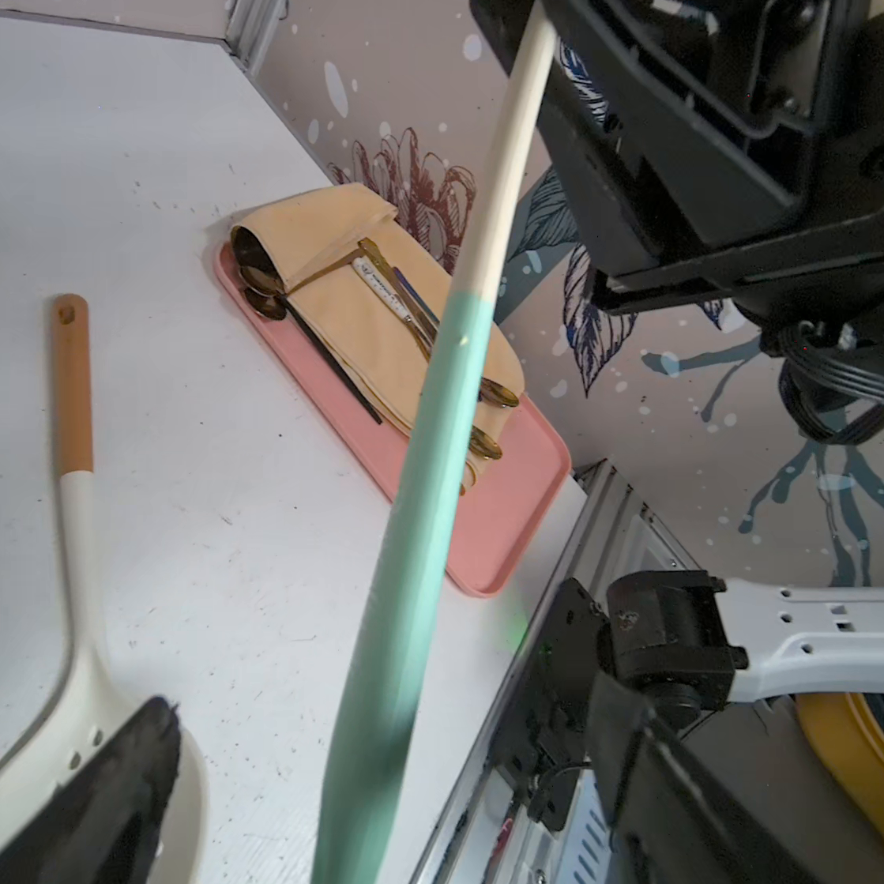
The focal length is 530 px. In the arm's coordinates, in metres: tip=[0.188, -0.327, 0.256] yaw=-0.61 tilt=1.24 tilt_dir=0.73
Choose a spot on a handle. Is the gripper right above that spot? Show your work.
Handle: at (70, 309)
Where the gripper would land: (102, 828)
Offset right in the picture ≈ -0.108 m
Offset up in the picture ≈ 0.259 m
Picture right, in the arm's axes = (cos(yaw), sin(yaw)) = (cos(-0.61), sin(-0.61)) = (0.820, -0.573)
Picture up, in the arm's axes = (-sin(yaw), cos(yaw)) = (0.573, 0.820)
Move = offset right × picture right + offset up × picture up = -0.108 × (0.820, -0.573) + 0.259 × (0.573, 0.820) = (0.060, 0.274) m
Goal = tip + move = (0.188, -0.327) + (0.060, 0.274) = (0.248, -0.053) m
Length of the move = √(0.060² + 0.274²) = 0.280 m
Lined up (within 0.02 m)? 0.280 ≥ 0.02, so no
